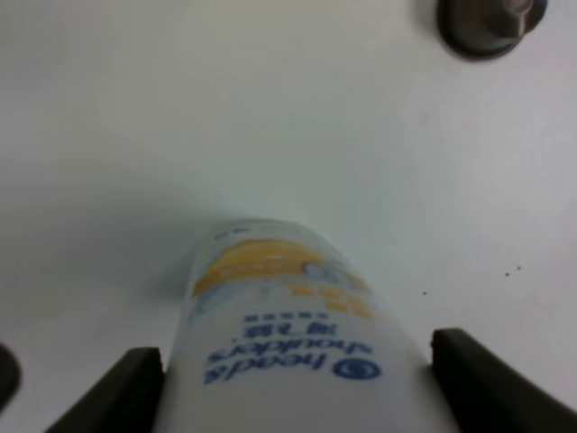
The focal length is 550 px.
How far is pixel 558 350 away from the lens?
0.25 metres

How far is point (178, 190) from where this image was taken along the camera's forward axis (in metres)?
0.21

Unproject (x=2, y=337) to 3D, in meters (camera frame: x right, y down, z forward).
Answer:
(-0.114, 0.046, 0.216)

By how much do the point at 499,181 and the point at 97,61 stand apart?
0.541 ft

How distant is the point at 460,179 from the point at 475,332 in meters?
0.07

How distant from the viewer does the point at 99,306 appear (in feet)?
0.72

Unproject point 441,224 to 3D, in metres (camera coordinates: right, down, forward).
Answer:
(0.062, 0.002, 0.231)

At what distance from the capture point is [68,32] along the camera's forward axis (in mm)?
195

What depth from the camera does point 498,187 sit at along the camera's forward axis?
0.23m

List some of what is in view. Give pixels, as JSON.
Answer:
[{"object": "bottle", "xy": [279, 316]}]

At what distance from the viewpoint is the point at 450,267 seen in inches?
9.27

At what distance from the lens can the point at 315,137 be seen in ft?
0.71

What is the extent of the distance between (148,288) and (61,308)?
34 millimetres

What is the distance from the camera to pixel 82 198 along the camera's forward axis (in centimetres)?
20.9

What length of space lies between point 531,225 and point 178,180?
149 millimetres
